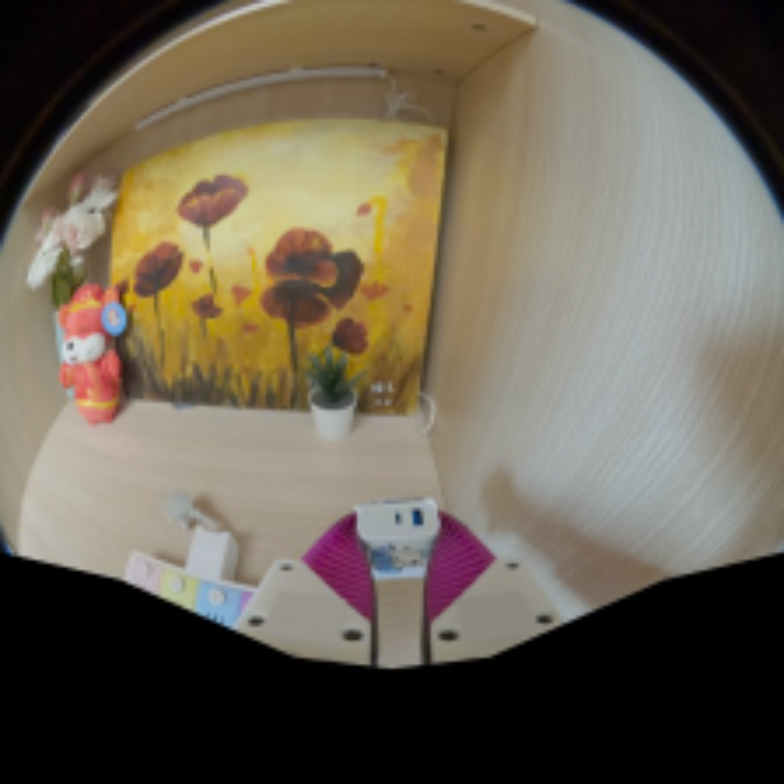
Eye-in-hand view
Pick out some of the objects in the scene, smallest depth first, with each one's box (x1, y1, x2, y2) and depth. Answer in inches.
colorful power strip: [126, 553, 256, 630]; 7.0 in
white plug adapter: [186, 525, 238, 581]; 8.4 in
poppy flower painting: [112, 119, 448, 413]; 13.2 in
potted green plant: [304, 346, 364, 441]; 15.3 in

